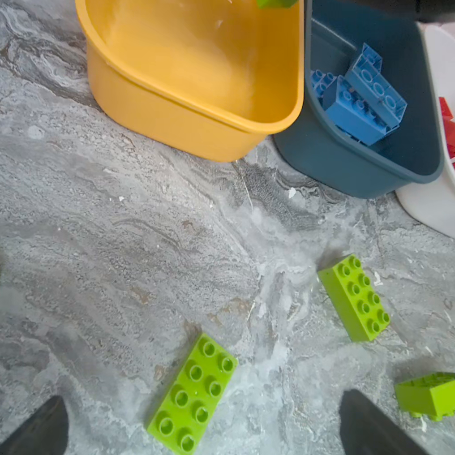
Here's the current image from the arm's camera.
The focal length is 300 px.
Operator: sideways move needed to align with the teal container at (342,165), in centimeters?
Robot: Right: 12.3 centimeters
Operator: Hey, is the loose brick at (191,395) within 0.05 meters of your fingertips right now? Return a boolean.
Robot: False
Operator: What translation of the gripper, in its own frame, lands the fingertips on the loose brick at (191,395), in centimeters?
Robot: Left: 0.6 centimeters; down: 7.9 centimeters; forward: 6.6 centimeters
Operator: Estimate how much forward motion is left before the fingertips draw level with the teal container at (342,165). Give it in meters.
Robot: Around 0.196 meters
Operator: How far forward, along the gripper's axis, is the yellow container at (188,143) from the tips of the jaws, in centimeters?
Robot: Around 17.1 centimeters
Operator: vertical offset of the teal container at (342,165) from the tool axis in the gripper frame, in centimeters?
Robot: Up: 2.3 centimeters
